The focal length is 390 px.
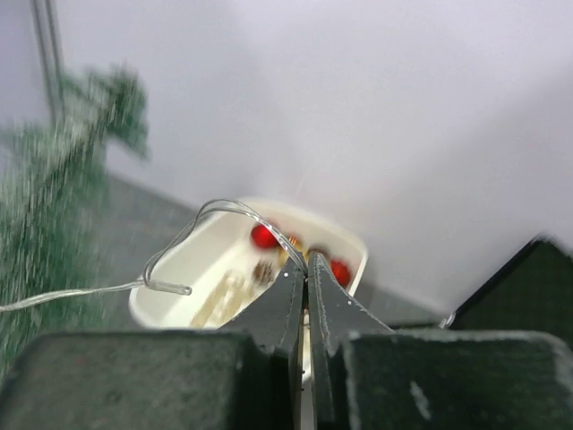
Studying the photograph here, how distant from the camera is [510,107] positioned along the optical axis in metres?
0.526

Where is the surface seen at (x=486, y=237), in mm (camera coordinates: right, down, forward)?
(334, 38, 622)

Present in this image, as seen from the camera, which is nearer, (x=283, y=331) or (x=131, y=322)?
(x=283, y=331)

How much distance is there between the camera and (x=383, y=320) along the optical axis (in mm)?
664

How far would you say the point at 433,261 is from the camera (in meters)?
0.680

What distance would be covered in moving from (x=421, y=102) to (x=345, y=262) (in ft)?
1.004

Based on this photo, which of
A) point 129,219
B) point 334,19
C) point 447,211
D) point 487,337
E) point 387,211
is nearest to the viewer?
point 487,337

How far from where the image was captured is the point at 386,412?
0.029m

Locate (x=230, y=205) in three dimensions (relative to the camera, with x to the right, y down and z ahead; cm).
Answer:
(-11.5, -1.9, 81.5)

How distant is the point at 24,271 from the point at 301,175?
49.8 cm

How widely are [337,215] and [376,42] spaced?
304mm

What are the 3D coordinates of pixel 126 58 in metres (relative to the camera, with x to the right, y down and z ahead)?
(-0.305, -0.300, 0.759)

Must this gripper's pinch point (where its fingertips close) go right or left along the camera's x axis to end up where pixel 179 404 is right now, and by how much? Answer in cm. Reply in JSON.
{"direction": "left", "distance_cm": 1.7}

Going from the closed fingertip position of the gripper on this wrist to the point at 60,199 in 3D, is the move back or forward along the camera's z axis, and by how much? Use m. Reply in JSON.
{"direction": "forward", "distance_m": 0.130}

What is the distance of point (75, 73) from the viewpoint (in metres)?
0.826

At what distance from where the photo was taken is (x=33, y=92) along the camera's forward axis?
82.0 centimetres

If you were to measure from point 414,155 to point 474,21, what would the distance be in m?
0.203

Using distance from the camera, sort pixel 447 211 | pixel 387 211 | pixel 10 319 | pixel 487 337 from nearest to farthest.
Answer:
1. pixel 487 337
2. pixel 10 319
3. pixel 447 211
4. pixel 387 211

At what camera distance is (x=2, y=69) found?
752mm

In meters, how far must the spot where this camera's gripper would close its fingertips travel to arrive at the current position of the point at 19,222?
0.223

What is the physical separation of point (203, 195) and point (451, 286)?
20.76 inches

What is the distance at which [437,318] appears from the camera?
0.688m

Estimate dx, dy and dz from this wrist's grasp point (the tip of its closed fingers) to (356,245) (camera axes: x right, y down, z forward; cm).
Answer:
(12.1, 3.9, 54.9)

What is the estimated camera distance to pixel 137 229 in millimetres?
758

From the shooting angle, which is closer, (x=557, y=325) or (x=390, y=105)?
(x=557, y=325)

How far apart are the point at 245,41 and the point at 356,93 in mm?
206

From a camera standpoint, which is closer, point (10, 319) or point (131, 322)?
point (10, 319)
